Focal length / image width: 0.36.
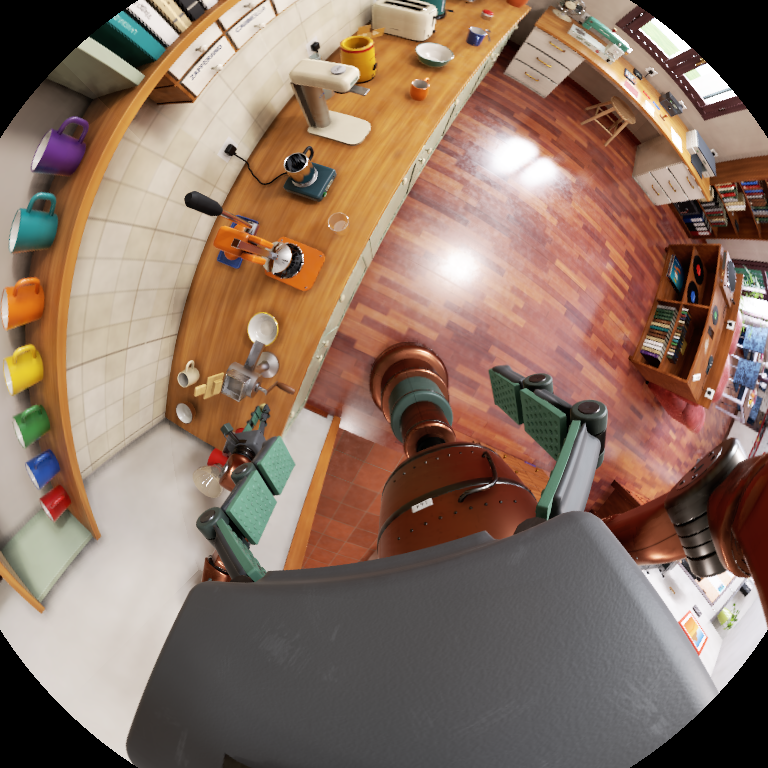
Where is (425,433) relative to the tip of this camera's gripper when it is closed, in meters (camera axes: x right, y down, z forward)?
(0.154, 0.162, 0.838)

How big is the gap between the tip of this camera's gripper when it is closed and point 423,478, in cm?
46.8

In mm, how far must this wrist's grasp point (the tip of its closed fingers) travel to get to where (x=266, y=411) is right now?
708

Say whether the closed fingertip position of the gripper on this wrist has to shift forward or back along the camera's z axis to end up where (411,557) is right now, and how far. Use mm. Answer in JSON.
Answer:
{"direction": "back", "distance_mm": 122}

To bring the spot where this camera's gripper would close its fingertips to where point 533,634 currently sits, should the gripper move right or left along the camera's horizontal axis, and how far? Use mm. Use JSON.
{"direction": "right", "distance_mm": 18}

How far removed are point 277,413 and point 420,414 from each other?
0.57m

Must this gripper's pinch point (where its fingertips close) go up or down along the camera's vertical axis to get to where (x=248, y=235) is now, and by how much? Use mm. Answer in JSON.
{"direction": "up", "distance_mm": 346}

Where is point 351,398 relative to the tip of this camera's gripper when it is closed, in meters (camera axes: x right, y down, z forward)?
(-0.233, 0.080, 1.782)

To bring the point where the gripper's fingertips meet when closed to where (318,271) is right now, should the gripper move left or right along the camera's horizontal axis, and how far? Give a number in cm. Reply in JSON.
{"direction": "left", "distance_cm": 22.3}

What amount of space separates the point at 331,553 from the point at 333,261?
9.057 ft

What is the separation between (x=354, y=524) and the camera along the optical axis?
233.8 cm

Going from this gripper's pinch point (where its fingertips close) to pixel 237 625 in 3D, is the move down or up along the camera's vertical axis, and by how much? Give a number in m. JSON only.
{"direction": "down", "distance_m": 0.021}

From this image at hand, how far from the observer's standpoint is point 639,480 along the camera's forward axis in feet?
7.92

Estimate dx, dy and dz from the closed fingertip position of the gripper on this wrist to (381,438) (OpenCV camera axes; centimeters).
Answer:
(-2.0, 39.0, 188.6)

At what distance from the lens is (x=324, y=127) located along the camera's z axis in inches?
26.74

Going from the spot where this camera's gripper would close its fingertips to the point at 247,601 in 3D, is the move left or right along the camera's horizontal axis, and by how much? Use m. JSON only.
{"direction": "left", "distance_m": 0.028}

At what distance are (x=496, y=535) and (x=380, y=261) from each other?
1671mm

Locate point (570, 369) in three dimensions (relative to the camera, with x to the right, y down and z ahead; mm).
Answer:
(1547, -120, 1917)

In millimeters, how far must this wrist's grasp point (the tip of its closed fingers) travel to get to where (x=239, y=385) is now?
709

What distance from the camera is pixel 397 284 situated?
67.59 inches
